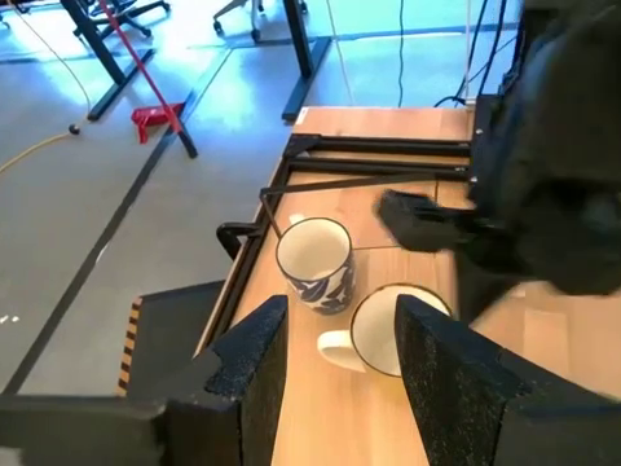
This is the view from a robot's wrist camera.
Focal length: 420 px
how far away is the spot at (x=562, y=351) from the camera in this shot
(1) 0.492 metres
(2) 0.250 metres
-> 1
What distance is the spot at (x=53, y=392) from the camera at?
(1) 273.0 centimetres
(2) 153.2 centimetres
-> 2
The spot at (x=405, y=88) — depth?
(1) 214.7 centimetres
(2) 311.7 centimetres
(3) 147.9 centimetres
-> 1
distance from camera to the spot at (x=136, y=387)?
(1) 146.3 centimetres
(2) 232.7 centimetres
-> 1
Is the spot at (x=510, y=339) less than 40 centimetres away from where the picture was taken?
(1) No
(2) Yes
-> 1
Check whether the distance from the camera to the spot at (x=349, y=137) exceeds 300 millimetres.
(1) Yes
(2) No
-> 1
